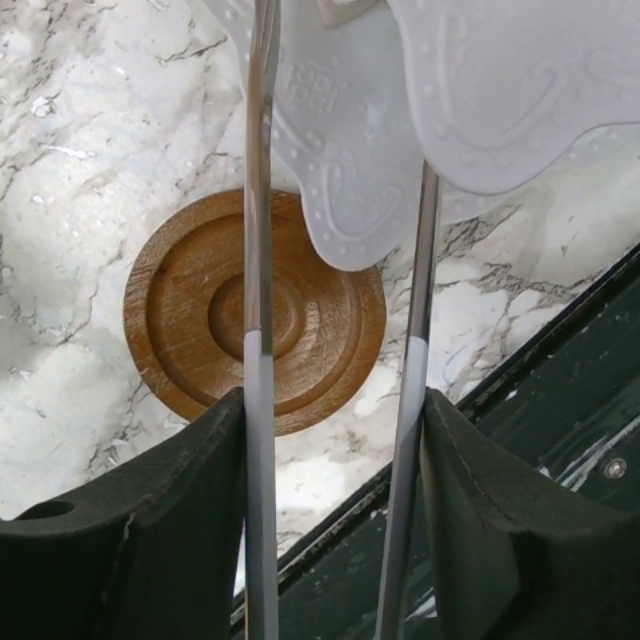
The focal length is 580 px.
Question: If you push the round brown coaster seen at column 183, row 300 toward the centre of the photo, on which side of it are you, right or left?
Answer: Left.

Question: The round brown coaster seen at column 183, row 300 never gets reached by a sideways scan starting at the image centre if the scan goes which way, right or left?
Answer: Right.

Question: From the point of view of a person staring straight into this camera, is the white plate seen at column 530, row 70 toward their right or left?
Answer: Left.

